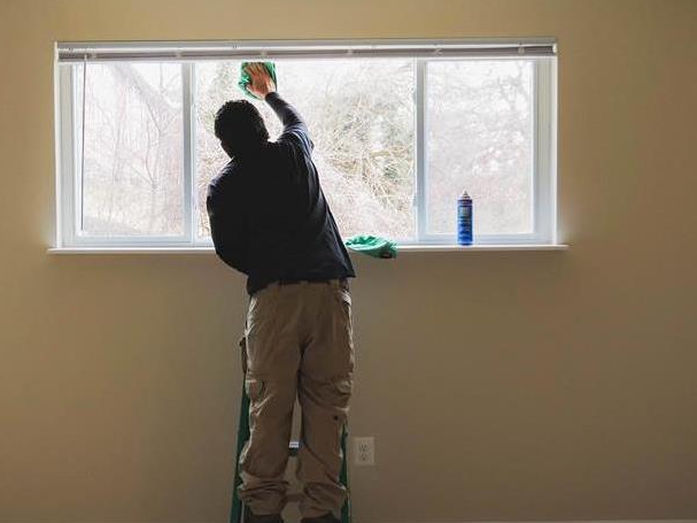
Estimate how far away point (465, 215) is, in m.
3.084
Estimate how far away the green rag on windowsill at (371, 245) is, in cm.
292.7
